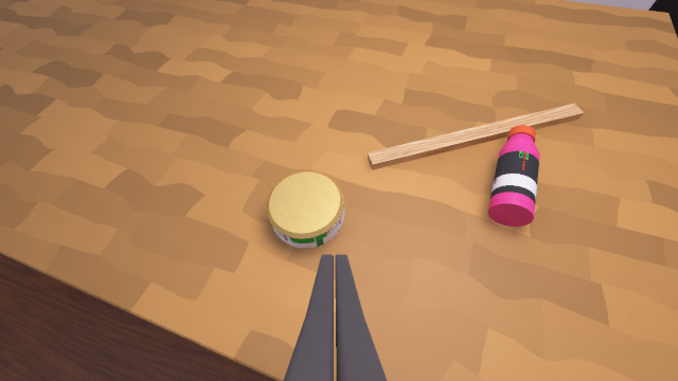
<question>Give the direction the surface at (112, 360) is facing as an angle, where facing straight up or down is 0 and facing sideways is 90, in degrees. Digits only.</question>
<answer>0</answer>
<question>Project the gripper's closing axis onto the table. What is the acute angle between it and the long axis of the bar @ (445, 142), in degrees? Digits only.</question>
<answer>14</answer>
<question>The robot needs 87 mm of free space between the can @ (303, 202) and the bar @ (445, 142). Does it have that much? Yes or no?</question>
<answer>no</answer>
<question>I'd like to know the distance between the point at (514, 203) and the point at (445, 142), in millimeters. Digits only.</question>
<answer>121</answer>
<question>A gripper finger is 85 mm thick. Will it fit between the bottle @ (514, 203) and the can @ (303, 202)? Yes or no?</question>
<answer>yes</answer>
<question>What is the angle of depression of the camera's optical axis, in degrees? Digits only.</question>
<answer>57</answer>
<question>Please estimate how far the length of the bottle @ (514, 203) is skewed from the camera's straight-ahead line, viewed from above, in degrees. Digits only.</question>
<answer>27</answer>
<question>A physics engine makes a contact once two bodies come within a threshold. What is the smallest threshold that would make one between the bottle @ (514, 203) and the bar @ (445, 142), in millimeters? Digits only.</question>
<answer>8</answer>
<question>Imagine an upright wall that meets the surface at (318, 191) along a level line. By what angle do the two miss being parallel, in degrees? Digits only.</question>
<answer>90</answer>
